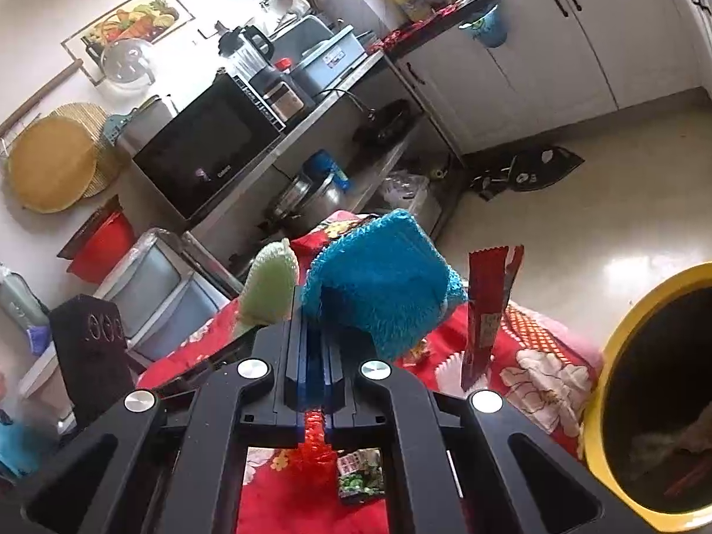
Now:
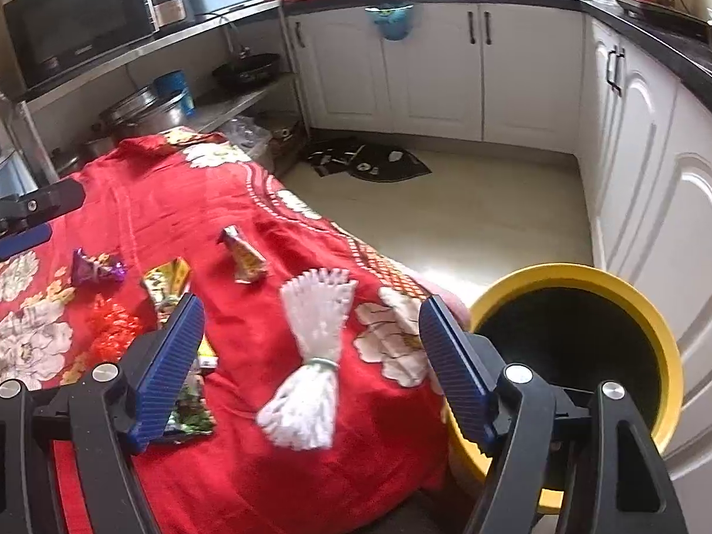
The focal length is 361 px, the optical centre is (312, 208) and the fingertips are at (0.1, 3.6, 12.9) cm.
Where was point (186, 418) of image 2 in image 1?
[368, 483]
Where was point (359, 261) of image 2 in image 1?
[505, 326]
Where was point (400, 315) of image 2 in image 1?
[534, 375]
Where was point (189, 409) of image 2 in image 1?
[370, 476]
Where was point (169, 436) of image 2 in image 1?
[355, 498]
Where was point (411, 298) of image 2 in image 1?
[546, 354]
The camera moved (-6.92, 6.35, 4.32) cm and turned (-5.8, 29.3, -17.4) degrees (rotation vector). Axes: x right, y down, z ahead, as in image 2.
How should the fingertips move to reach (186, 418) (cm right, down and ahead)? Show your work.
In image 1: (368, 483)
Lens distortion: too large to triangulate
Estimated depth: about 22.6 cm
Right of the camera: about -9.4 cm
Down from the camera: about 15.8 cm
Offset = (right, down, depth) - fingertips = (-9.4, 15.8, 22.6) - (0.1, 3.6, 12.9) = (-9.5, 12.2, 9.7) cm
If I closed now, would that point be between the fingertips? no
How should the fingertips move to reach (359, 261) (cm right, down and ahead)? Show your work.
In image 1: (505, 326)
Lens distortion: too large to triangulate
Estimated depth: about 34.9 cm
Right of the camera: about 4.7 cm
Down from the camera: about 5.2 cm
Offset = (right, down, depth) - fingertips = (4.7, 5.2, 34.9) - (0.1, 3.6, 12.9) = (4.6, 1.6, 22.0) cm
If I closed now, would that point be between the fingertips? no
